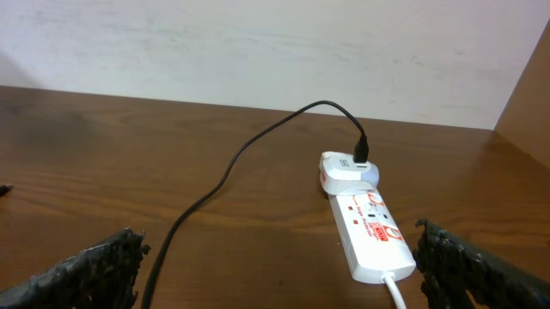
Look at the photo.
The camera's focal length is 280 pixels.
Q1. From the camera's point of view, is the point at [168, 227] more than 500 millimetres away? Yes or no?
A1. No

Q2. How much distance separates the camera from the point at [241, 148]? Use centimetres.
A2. 47.0

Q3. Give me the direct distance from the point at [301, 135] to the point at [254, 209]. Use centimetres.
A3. 22.1

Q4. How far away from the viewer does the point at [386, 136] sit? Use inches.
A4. 22.2

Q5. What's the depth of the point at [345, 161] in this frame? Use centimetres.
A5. 35.7

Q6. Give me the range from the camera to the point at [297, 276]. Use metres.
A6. 0.270

